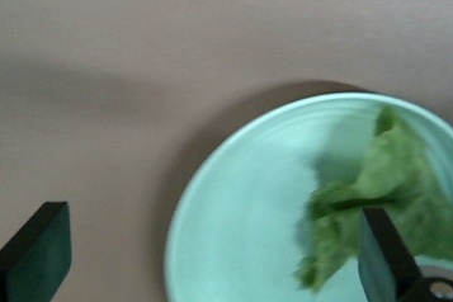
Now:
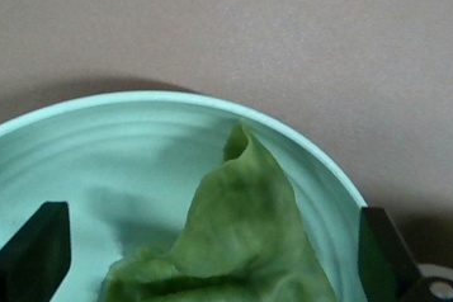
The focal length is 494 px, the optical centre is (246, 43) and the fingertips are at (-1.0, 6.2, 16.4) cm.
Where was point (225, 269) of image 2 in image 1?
[383, 193]
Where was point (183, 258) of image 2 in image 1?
[357, 188]
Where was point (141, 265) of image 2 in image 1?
[330, 193]
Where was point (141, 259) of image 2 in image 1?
[330, 189]
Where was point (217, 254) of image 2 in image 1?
[378, 185]
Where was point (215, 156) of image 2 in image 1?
[370, 125]
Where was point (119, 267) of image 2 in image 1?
[317, 194]
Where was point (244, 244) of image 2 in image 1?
[394, 179]
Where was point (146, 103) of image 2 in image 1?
[328, 100]
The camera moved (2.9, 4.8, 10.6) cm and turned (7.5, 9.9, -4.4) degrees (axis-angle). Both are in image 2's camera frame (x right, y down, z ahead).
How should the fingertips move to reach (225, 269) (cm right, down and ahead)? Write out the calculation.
In image 1: (383, 193)
Lens distortion: small
Without the rotation = (383, 193) rotated by (-7.5, -9.9, 4.4) degrees = (284, 268)
Disparity in x = 284 - 225 = 59 px
Pixels from centre = 284 - 246 = 38 px
Depth = (focal length * move right - pixels from centre * move ahead) / disparity = (494 * 2.9 - 38 * 10.6) / 59 = (1432.6 - 402.8) / 59 = 1029.8 / 59 = 17.5 cm
Right of the camera = (x - centre x) * depth / focal length = (225 - 246) * 17.5 / 494 = -0.7 cm
Down from the camera = (y - centre y) * depth / focal length = (269 - 43) * 17.5 / 494 = 8.0 cm
From the fingertips = (right, down, depth) - fingertips = (-0.7, 8.0, 17.5) - (-1.0, 6.2, 16.4) = (0.3, 1.8, 1.1) cm
Between the fingers? no
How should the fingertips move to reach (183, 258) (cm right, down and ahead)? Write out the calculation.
In image 1: (357, 188)
Lens distortion: small
Without the rotation = (357, 188) rotated by (-7.5, -9.9, 4.4) degrees = (259, 263)
Disparity in x = 259 - 183 = 76 px
Pixels from centre = 259 - 246 = 13 px
Depth = (focal length * move right - pixels from centre * move ahead) / disparity = (494 * 2.9 - 13 * 10.6) / 76 = (1432.6 - 137.8) / 76 = 1294.8 / 76 = 17.0 cm
Right of the camera = (x - centre x) * depth / focal length = (183 - 246) * 17.0 / 494 = -2.2 cm
Down from the camera = (y - centre y) * depth / focal length = (258 - 43) * 17.0 / 494 = 7.4 cm
From the fingertips = (right, down, depth) - fingertips = (-2.2, 7.4, 17.0) - (-1.0, 6.2, 16.4) = (-1.2, 1.2, 0.6) cm
Between the fingers? maybe
